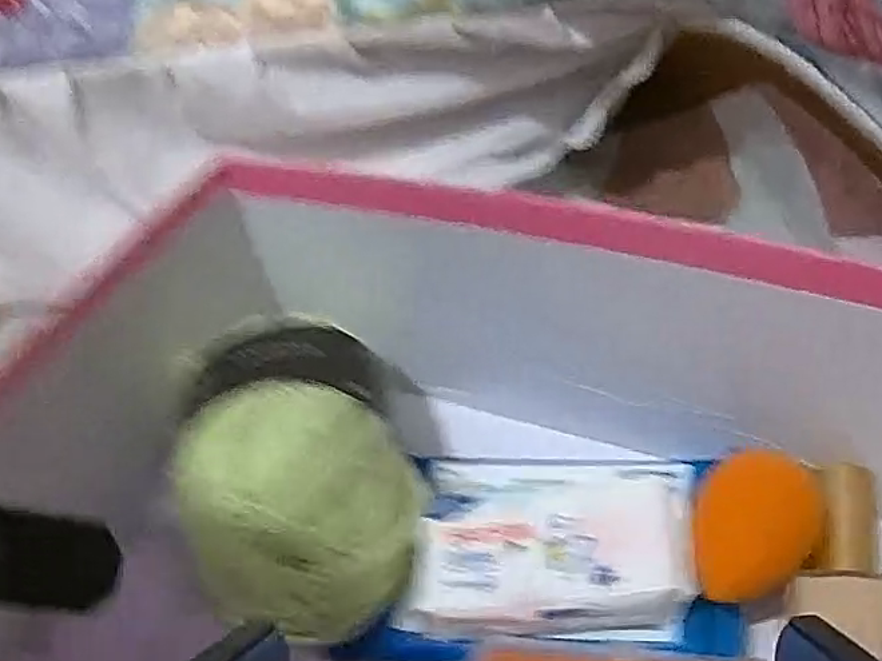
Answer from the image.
> Reading the image from its right edge, does the green yarn ball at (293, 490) come later than the sponge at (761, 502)?
yes
> To describe the sponge compared to the green yarn ball in real life, which word is inaccurate, bigger or smaller?
bigger
> If the gripper drifted off the green yarn ball and ended up over the sponge, which way did it drift, right or left?
right
> If held right in front of the wrist camera, which would block more of the view, the sponge or the green yarn ball?
the green yarn ball
